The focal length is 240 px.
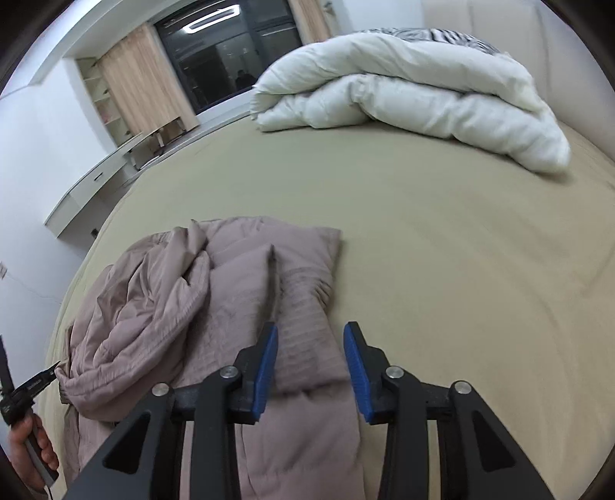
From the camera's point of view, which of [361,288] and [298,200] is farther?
[298,200]

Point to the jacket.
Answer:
(238, 292)

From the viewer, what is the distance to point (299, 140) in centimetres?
60.6

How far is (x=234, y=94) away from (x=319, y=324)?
308.9 centimetres

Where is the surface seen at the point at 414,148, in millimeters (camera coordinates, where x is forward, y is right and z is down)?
(410, 221, -239)

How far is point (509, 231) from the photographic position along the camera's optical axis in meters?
0.22

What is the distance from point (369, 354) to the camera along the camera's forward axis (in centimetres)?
8.8

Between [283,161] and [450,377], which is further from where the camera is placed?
[283,161]

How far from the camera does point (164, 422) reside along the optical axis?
0.160ft

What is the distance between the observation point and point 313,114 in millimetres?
589

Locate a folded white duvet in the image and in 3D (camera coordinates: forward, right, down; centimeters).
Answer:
[414, 100], at (37.8, 23.0, -35.3)

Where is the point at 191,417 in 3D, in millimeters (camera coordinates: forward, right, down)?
(60, -39, 52)

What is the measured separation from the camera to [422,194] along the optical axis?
1.004 ft

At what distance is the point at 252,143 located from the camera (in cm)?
73.2

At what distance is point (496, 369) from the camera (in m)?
0.14

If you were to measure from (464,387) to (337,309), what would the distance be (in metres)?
0.17

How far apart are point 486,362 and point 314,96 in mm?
736

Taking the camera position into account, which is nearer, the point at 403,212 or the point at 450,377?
the point at 450,377

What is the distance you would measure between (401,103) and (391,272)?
418 millimetres
